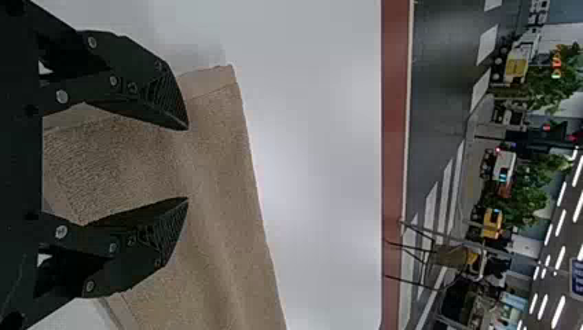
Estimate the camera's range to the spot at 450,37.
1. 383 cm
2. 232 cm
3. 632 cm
1
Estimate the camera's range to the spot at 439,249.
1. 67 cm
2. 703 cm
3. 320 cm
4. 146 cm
3
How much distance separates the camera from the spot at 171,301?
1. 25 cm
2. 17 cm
1
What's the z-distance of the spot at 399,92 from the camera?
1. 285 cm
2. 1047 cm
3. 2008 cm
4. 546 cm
1
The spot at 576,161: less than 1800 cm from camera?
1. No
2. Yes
2
